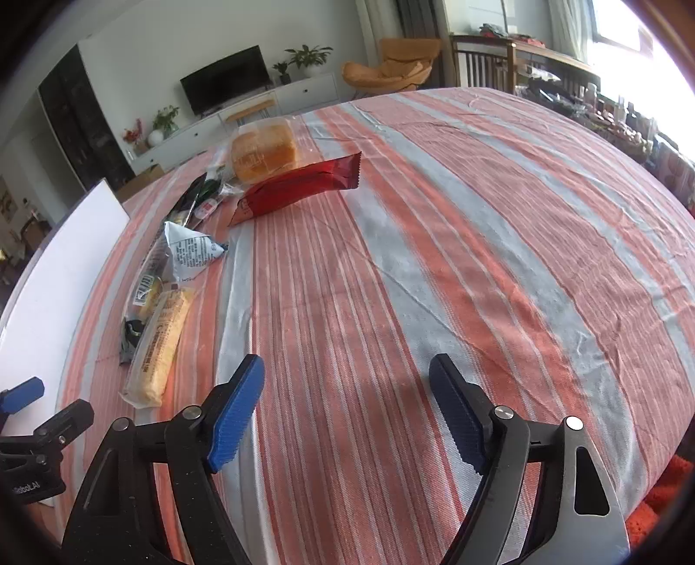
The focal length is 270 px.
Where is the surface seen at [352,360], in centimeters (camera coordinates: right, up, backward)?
(0.4, -3.7, -13.4)

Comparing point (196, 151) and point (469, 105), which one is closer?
point (469, 105)

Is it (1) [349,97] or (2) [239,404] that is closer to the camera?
(2) [239,404]

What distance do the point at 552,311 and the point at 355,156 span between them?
0.187 metres

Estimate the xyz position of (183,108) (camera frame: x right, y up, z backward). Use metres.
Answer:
(-1.680, 1.878, -1.957)

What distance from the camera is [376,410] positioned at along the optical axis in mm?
115

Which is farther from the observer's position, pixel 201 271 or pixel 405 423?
pixel 201 271

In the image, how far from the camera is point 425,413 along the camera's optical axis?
10.9 cm

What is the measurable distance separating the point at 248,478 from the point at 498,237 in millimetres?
211

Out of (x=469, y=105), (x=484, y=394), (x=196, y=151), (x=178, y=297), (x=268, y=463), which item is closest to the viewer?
(x=484, y=394)

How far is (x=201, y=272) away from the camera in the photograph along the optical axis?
0.685 ft

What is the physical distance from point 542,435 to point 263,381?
0.116 metres

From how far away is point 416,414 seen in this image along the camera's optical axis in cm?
11.0

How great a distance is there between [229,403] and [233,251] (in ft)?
0.541

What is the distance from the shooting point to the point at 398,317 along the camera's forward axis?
144mm

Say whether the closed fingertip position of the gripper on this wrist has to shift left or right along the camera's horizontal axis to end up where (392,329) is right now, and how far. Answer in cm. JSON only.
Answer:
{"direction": "right", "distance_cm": 2.4}

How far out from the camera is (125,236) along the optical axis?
0.325 m

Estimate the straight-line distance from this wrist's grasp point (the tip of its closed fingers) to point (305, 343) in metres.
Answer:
0.029

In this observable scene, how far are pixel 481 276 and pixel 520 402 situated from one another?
0.079m

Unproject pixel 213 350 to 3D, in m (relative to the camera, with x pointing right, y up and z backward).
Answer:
(-0.084, -0.040, -0.155)

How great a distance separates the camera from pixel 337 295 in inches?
6.38

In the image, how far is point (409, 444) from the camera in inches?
4.01

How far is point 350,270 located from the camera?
0.567 feet

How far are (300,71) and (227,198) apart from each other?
2.705 m

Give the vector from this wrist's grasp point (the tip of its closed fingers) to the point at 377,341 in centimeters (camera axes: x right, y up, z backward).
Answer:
(1.6, 0.9, -0.9)

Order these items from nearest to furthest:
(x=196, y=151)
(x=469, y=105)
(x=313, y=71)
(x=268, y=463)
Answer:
(x=268, y=463)
(x=469, y=105)
(x=313, y=71)
(x=196, y=151)

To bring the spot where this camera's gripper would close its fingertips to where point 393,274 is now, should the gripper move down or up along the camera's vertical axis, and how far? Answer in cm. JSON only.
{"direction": "up", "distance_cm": 4.5}
